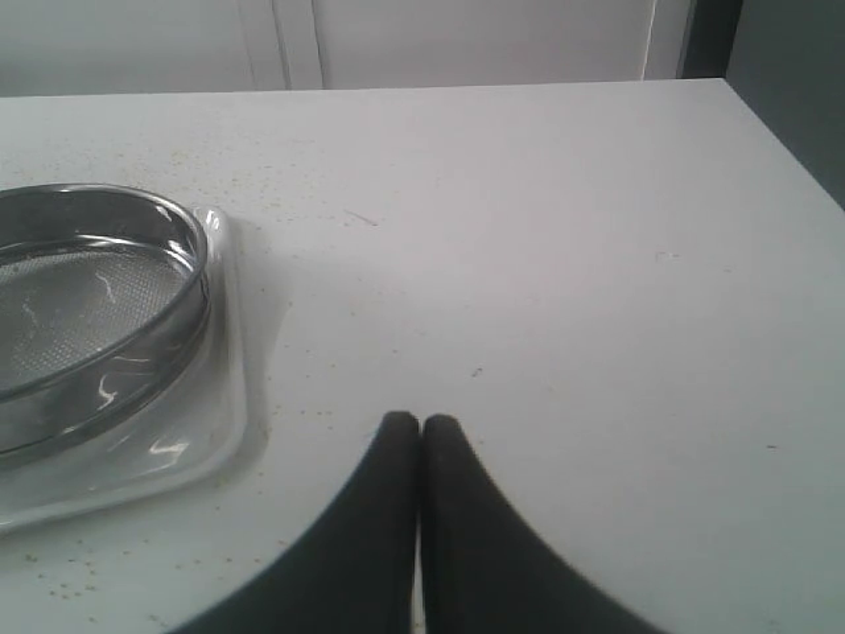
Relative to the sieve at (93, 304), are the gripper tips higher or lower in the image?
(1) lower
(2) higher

(1)

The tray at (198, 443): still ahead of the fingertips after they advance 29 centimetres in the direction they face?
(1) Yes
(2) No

(2)

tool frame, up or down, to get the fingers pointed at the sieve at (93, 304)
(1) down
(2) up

(1)

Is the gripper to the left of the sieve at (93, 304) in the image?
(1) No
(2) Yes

(1)

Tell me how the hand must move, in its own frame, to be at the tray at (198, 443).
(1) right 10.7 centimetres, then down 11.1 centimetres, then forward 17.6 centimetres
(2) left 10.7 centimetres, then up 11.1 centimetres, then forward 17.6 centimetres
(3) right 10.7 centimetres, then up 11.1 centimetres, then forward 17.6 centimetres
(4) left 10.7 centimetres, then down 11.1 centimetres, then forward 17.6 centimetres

(4)

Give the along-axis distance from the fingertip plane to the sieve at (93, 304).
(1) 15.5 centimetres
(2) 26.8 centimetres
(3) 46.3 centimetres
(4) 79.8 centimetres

(2)

